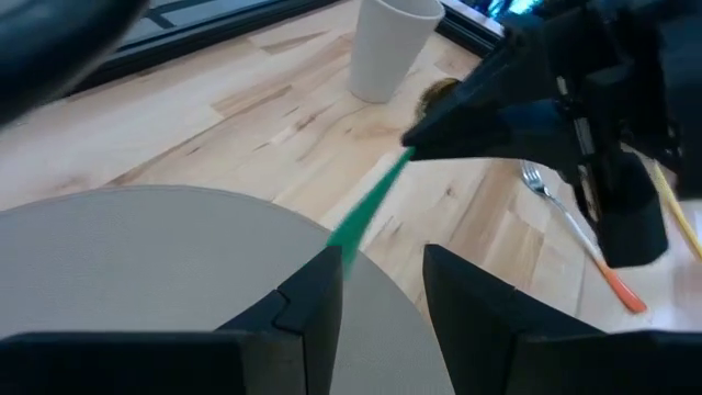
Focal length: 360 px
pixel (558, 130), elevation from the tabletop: 6 inches.
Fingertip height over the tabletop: 6 inches.
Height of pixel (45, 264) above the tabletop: 0 inches.
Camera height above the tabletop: 9 inches.
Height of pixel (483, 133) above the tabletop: 6 inches.
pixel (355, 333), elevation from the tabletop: 0 inches.
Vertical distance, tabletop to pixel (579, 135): 6 inches.
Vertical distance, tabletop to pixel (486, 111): 6 inches.
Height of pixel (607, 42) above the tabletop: 8 inches.
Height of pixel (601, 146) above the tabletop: 6 inches.
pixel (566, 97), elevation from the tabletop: 7 inches.
